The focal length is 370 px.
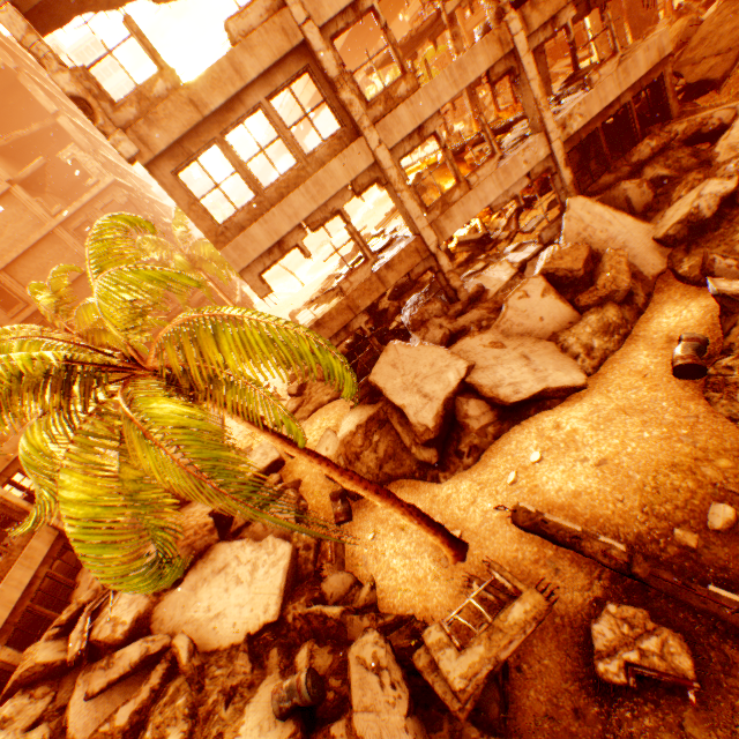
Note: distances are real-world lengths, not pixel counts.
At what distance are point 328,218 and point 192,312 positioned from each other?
6.27m

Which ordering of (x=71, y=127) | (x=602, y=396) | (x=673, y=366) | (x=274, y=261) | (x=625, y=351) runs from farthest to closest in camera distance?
(x=71, y=127), (x=274, y=261), (x=625, y=351), (x=602, y=396), (x=673, y=366)

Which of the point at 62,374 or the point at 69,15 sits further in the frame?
the point at 69,15

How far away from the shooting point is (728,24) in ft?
42.7

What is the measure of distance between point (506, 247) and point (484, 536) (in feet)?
34.9

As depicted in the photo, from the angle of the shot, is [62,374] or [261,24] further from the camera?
[261,24]

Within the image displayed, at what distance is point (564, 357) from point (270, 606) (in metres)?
9.63

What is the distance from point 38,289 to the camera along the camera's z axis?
46.5ft

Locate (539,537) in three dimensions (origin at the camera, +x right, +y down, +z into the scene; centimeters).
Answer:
(319, 314, 691)

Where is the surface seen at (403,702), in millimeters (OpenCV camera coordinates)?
(532, 5205, 5773)

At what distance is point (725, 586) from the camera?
5137mm

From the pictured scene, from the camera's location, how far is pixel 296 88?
2215 inches

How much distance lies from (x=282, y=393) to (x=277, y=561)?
985 cm

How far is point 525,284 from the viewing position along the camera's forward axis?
10.7 meters

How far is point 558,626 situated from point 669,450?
3638 millimetres

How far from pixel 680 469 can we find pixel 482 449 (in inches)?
149

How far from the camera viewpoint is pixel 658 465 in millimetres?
6582

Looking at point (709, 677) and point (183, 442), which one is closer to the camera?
point (183, 442)

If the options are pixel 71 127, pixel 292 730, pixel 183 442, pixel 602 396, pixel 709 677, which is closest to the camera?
pixel 183 442

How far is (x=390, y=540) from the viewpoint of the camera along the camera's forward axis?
30.5ft

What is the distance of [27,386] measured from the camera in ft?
14.8

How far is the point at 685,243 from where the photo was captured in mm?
9672

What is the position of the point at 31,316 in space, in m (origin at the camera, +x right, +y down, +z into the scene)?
(-24.98, -3.89, 27.33)
